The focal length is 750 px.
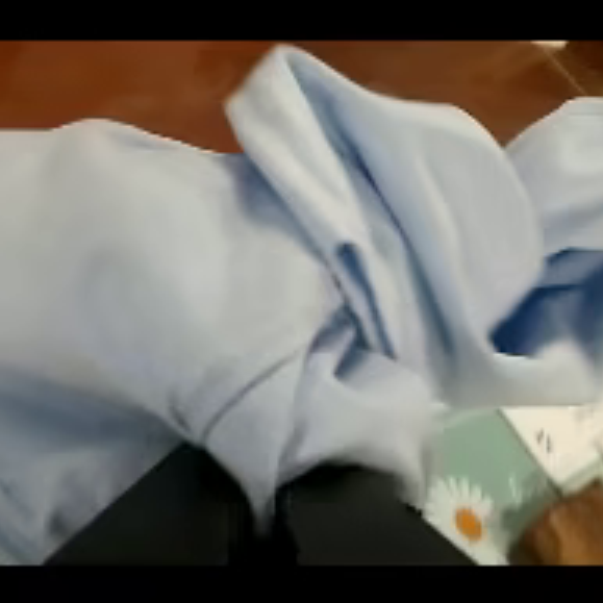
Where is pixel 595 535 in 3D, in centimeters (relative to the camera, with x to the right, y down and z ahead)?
(32.1, 25.7, 83.1)

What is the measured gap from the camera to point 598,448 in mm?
1019

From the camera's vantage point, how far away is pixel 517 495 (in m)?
0.891

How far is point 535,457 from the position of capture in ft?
3.104

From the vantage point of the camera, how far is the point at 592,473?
38.61 inches

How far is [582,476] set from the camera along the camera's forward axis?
3.176 ft

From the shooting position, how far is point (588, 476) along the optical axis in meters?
0.975

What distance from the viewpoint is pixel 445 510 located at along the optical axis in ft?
2.673

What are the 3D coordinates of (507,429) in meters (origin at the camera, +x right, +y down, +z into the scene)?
(0.259, 0.162, 0.954)

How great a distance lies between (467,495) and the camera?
0.848 metres

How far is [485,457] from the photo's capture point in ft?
2.960
